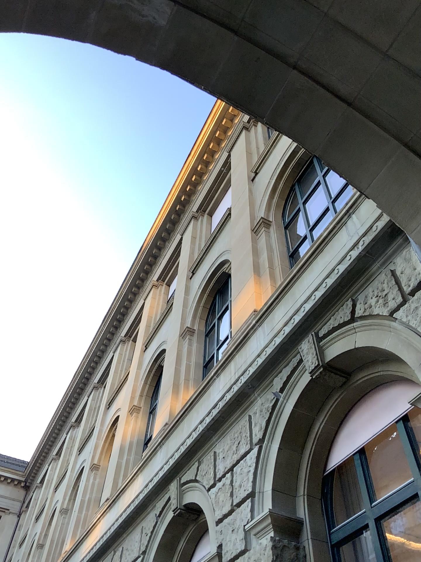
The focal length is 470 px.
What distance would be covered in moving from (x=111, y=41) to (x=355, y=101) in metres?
1.44

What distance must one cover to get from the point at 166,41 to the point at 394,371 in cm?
333

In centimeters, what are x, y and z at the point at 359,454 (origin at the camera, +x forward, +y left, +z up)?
(452, -145, -173)

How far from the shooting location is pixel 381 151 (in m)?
2.77

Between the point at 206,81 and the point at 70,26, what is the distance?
88 centimetres

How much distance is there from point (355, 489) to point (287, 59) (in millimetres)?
3774

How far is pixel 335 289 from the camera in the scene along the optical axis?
4941mm

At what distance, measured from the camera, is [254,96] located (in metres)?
2.92

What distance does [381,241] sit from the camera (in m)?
4.42

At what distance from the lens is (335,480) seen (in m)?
4.79

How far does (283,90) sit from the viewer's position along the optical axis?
2885 millimetres

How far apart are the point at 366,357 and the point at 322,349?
0.50 metres

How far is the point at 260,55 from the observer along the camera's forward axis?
2.80 metres

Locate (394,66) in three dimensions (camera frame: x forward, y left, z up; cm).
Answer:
(264, -104, 118)

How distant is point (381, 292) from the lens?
426 cm

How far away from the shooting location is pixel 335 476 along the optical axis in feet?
15.8

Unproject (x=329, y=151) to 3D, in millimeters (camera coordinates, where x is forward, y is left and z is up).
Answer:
(2945, -752, 782)
